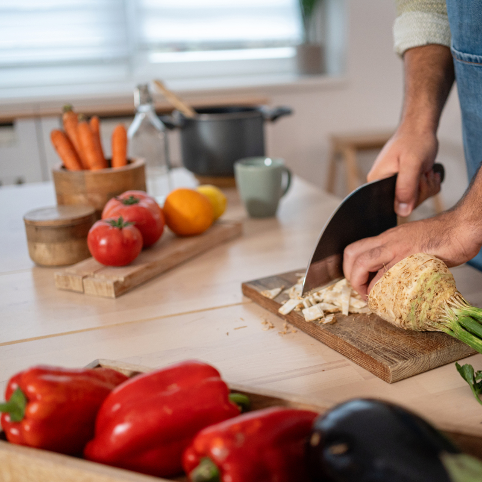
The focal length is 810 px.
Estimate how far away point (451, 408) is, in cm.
91.8
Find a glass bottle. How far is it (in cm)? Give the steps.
Pixel: (149, 143)
Edges: (140, 84), (161, 202)
Apparent size = sqrt((161 - 140)^2 + (202 - 84)^2) = 120 px
Real size ≈ 23.8 cm
Distance from the camera = focal length * real size / apparent size = 810 * 23.8 / 120 = 160.7 cm
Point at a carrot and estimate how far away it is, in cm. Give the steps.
Pixel: (73, 132)
Edges: (65, 105), (84, 169)
Apparent size = sqrt((84 - 65)^2 + (169 - 105)^2) = 67 px
Real size ≈ 11.2 cm
Distance from the camera = focal length * real size / apparent size = 810 * 11.2 / 67 = 135.4 cm
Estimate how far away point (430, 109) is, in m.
1.299
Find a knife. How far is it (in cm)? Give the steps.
Pixel: (353, 228)
Edges: (302, 291), (434, 164)
Apparent size = sqrt((434 - 302)^2 + (291 - 164)^2) = 183 px
Real size ≈ 25.2 cm
Distance from the camera = focal length * real size / apparent size = 810 * 25.2 / 183 = 111.5 cm
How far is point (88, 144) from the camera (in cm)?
137.1
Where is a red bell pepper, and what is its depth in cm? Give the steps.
Pixel: (159, 417)
Edges: (87, 458), (221, 380)
Apparent size = sqrt((221 - 87)^2 + (458 - 380)^2) = 155 px
Real size ≈ 15.1 cm
Distance from the camera = focal length * real size / apparent size = 810 * 15.1 / 155 = 78.9 cm
